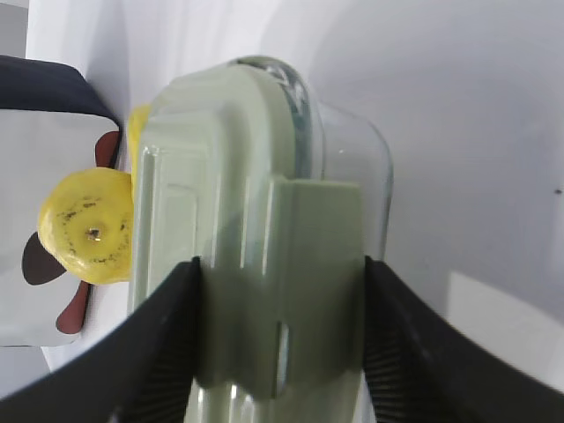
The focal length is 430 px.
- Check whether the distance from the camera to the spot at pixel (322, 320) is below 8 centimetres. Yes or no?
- No.
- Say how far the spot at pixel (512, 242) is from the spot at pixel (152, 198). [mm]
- About 112 millimetres.
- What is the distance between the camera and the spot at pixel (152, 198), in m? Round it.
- About 0.15 metres.
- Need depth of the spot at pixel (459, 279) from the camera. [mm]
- About 133 millimetres.
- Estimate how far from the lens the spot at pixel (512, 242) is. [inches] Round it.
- About 5 inches.
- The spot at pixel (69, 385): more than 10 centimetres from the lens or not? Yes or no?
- No.
